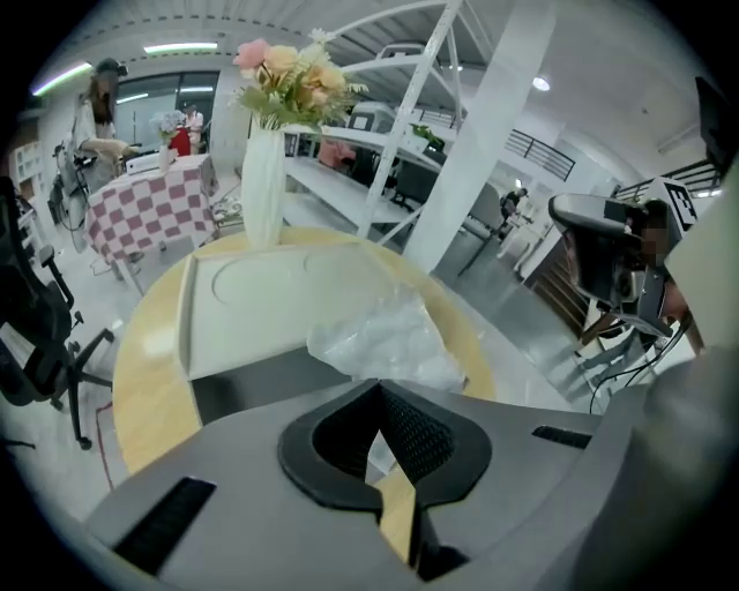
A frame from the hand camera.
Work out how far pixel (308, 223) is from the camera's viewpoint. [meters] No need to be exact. 1.61m
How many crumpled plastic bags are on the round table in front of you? There is one crumpled plastic bag on the round table.
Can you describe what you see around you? I'm looking over a round wooden table that holds a pale tray, a crumpled clear plastic bag and a white vase of flowers. Behind it is a bright indoor space with white metal shelving, a table with a checkered cloth, office chairs and a few people. Part of my gripper fills the bottom of the view.
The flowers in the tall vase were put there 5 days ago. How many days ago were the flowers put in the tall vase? They were put in the vase 5 days ago.
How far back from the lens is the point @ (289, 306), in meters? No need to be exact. 0.16m
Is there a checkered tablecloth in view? Yes, a checkered cloth covers the table in the background on the left.
